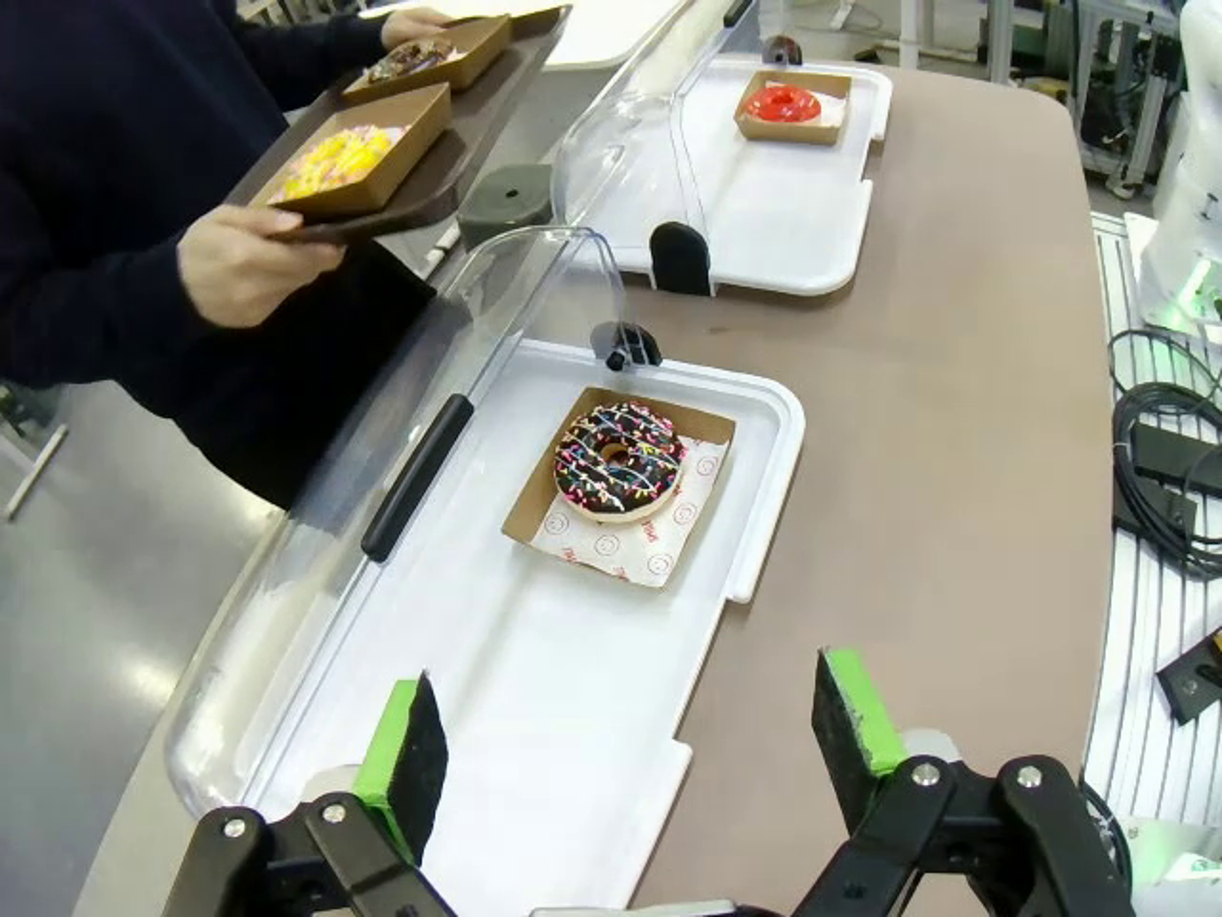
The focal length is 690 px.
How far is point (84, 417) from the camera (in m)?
2.289
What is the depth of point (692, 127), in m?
0.786
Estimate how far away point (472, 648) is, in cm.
47.5
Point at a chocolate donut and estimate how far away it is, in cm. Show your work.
Pixel: (621, 453)
Opposite edges: (574, 506), (663, 417)
Size in the image = √((663 - 574)² + (506 - 417)²) = 126 px
Actual size ≈ 9.2 cm
Depth = focal length × actual size / size in the image = 690 × 9.2 / 126 = 50.4 cm
